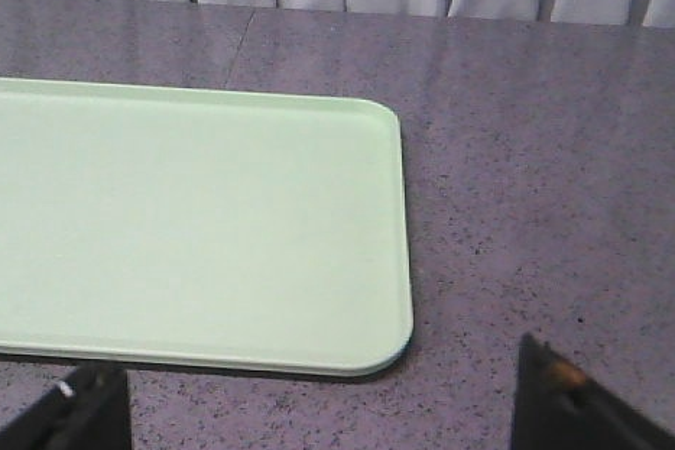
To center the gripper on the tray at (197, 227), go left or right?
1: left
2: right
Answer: 1: left
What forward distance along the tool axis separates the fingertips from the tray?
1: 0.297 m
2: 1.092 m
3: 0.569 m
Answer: 1: 0.297 m
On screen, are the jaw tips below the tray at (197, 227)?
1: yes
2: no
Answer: 1: yes
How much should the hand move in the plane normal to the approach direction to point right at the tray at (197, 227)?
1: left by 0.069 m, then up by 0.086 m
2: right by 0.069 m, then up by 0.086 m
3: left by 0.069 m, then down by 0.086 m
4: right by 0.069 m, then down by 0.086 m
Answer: 3: left by 0.069 m, then down by 0.086 m
